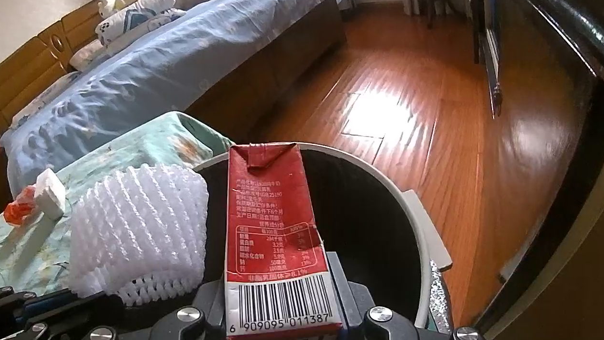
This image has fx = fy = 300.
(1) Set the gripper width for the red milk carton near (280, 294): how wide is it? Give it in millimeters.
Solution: It measures about 31 millimeters.
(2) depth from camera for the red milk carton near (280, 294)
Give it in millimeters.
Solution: Depth: 81 millimeters.
